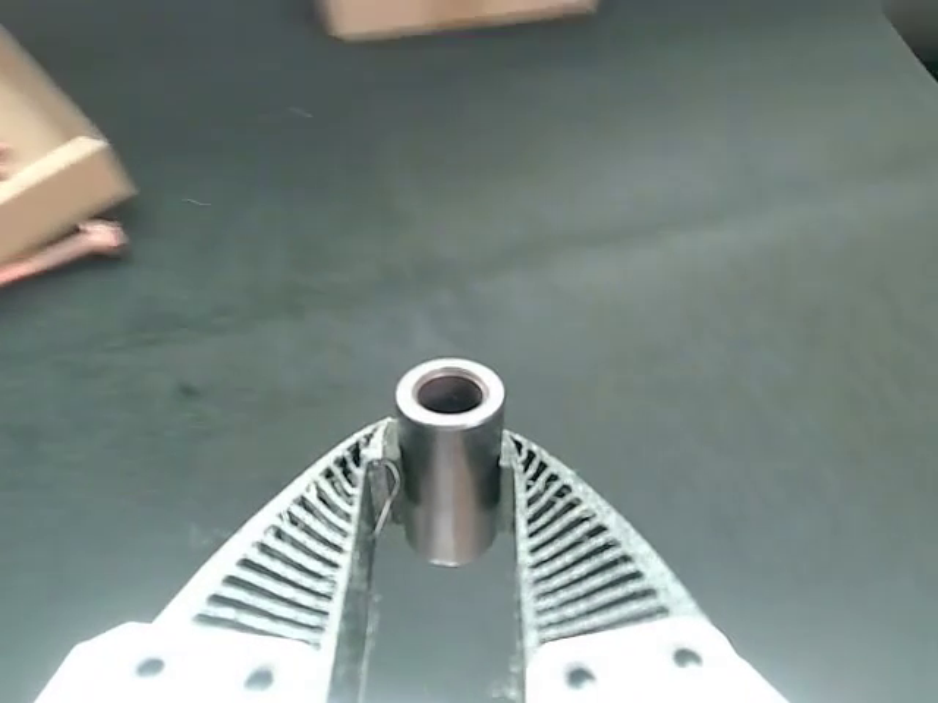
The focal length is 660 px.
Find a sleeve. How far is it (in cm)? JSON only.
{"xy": [450, 485], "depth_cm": 11.8}
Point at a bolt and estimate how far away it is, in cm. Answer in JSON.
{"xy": [59, 249], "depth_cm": 35.6}
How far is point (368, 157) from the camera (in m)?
0.41
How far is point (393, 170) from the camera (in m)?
0.41
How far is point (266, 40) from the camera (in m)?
0.44
